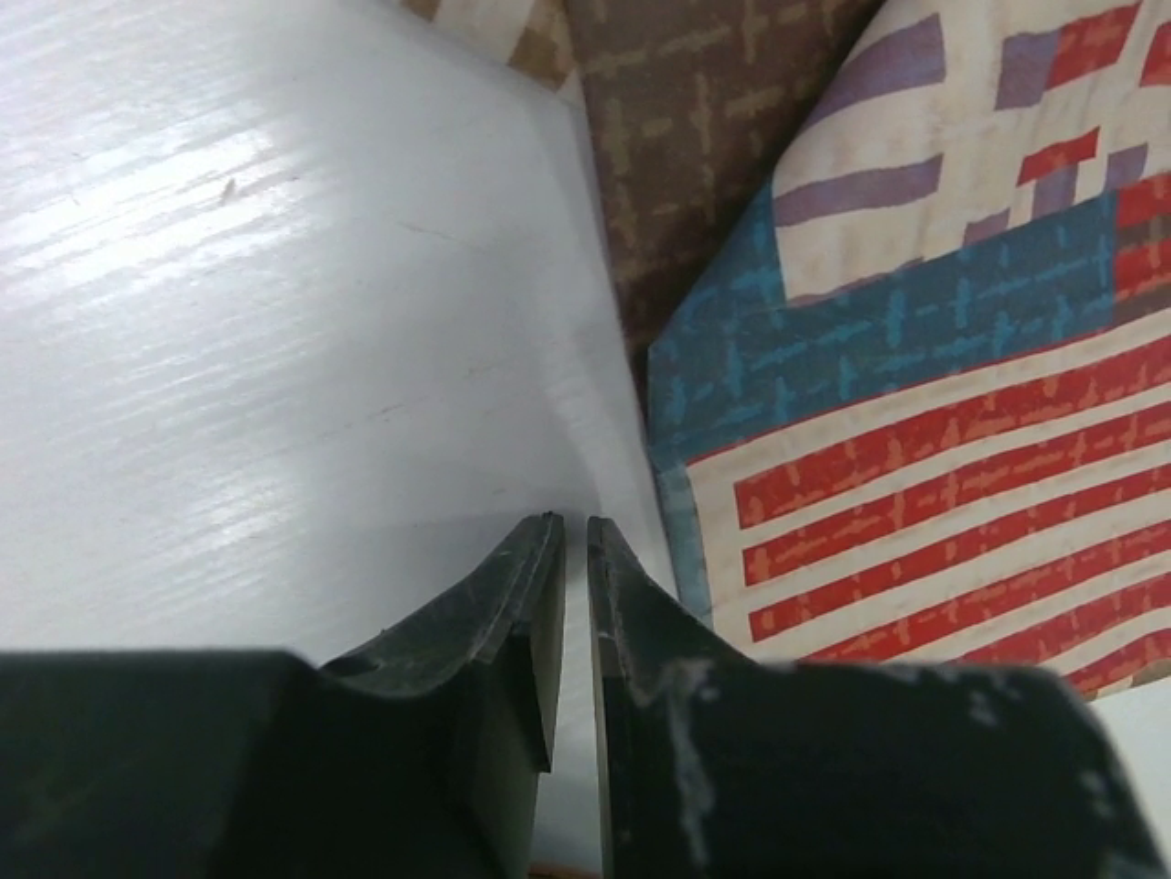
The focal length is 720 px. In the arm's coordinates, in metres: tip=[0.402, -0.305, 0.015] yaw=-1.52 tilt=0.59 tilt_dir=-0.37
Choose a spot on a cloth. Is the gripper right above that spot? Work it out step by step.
Cloth: pixel (908, 420)
Spot straight below the gripper: (558, 528)
Gap right in the image ≈ 0.076 m
Gap up in the image ≈ 0.020 m
Image right, in the arm's axes = (cos(yaw), sin(yaw)) = (cos(-1.52), sin(-1.52)) = (0.051, -0.999)
Image up, in the arm's axes = (-sin(yaw), cos(yaw)) = (0.999, 0.051)
Move = gap right × image right + gap up × image up = 0.076 × (0.051, -0.999) + 0.020 × (0.999, 0.051) = (0.024, -0.075) m
Target = tip + move = (0.402, -0.305) + (0.024, -0.075) = (0.426, -0.380) m
Length of the move = √(0.024² + (-0.075)²) = 0.079 m
Lined up (within 0.02 m)? 0.079 ≥ 0.02, so no
